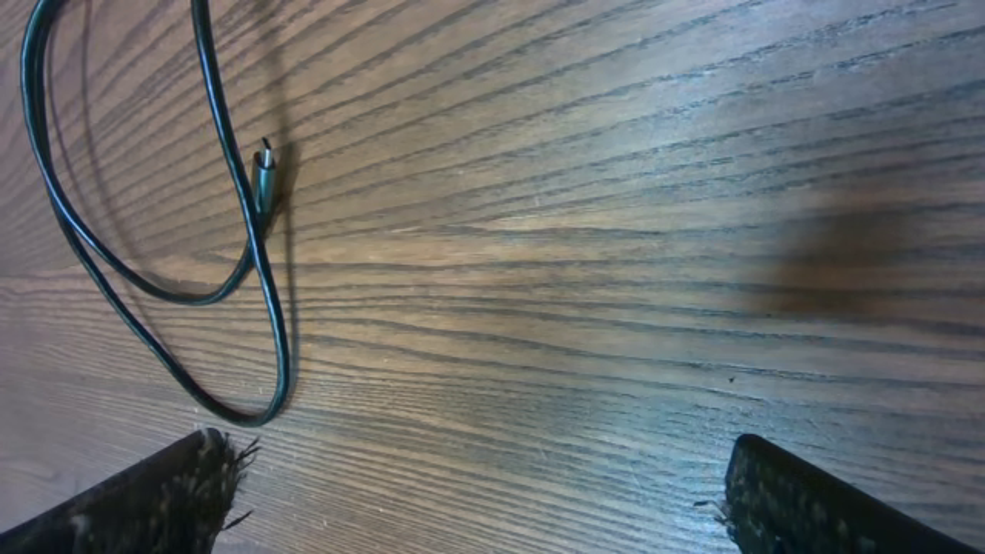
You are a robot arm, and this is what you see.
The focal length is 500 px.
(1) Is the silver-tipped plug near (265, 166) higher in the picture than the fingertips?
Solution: yes
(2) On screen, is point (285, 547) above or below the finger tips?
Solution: below
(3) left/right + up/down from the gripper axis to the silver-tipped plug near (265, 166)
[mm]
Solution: 85 millimeters left, 30 millimeters up
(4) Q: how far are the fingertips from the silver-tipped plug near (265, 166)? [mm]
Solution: roughly 147 millimeters
